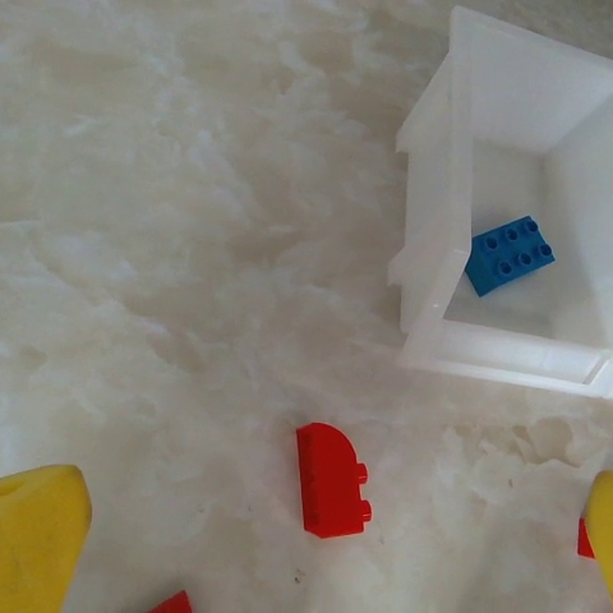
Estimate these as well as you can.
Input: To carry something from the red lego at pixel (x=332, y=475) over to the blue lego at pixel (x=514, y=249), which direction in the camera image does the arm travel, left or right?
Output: Right.
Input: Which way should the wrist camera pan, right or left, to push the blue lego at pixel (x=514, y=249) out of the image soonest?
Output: Left.
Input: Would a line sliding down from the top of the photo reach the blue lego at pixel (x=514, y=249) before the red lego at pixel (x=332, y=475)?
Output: Yes.
